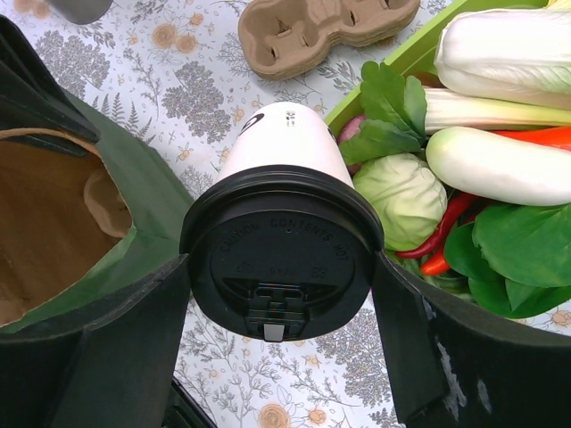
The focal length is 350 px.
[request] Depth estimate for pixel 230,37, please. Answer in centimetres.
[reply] 50.0 cm
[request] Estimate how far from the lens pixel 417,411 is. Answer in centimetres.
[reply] 9.6 cm
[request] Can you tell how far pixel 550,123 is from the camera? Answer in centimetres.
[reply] 32.5 cm
